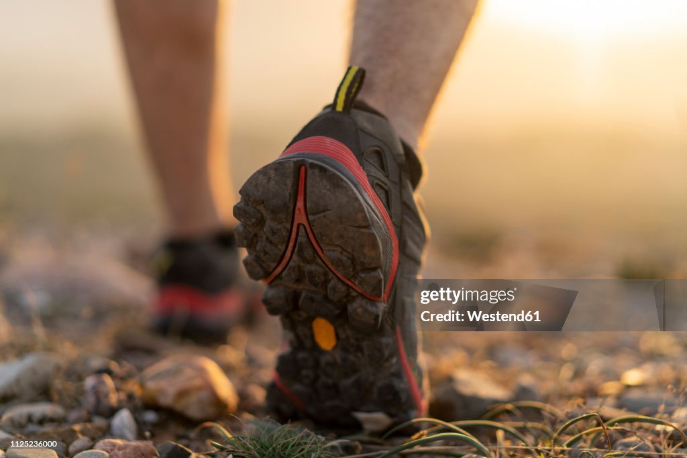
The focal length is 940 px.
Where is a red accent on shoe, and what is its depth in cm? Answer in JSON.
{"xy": [361, 178], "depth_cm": 56.6}
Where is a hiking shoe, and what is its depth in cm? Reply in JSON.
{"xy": [341, 264], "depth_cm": 56.4}
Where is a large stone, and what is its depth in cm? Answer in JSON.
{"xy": [190, 387], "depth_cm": 67.4}
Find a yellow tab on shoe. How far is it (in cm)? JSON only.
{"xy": [348, 89], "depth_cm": 60.2}
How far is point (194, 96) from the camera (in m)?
0.928
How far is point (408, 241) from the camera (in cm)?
62.0
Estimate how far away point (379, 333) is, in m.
0.607
